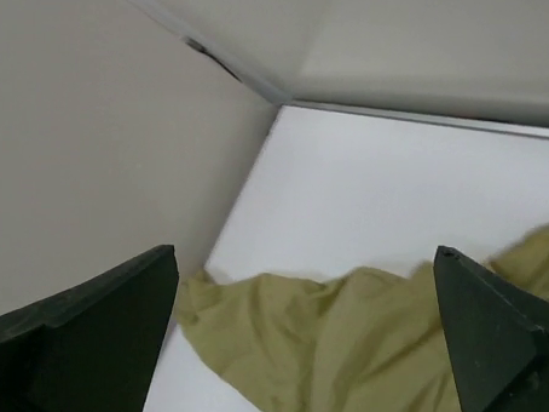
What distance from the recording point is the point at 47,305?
9.9cm

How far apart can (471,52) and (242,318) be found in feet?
1.53

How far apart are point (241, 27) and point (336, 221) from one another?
0.31m

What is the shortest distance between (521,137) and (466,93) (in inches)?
3.28

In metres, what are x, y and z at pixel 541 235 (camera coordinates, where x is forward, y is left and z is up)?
(0.436, -0.259, -0.029)

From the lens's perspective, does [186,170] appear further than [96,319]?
Yes

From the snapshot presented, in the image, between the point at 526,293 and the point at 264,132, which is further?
the point at 264,132

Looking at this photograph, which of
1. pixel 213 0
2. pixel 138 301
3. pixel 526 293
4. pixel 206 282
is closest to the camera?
pixel 526 293

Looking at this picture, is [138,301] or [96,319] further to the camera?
[138,301]

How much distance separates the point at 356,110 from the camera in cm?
74.4

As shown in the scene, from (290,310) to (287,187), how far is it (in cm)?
22.2

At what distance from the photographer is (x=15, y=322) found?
9.0cm

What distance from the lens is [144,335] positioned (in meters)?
0.13

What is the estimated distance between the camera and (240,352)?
0.69m

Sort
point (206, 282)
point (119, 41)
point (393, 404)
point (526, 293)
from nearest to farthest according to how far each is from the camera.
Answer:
point (526, 293), point (393, 404), point (119, 41), point (206, 282)

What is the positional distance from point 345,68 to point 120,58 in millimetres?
348

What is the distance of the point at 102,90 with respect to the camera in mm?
741

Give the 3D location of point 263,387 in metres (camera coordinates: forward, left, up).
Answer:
(0.643, 0.014, -0.242)

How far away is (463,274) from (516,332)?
0.03 m

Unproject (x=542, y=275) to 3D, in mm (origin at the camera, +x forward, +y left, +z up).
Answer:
(427, -254, -66)

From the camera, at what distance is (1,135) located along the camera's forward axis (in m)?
0.69

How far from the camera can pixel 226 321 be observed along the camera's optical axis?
0.73m

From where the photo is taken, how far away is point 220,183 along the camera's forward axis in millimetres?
886
